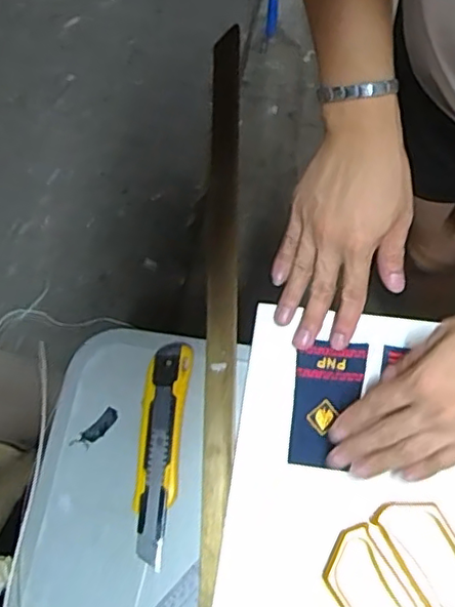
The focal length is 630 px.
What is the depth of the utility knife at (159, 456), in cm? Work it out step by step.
Edges: (172, 342), (146, 564)
True size across the view ≈ 17.6 cm
Apparent size = √((172 - 146)² + (564 - 342)²) = 224 px
Distance = focal length · true size / apparent size = 630 · 17.6 / 224 = 49.5 cm
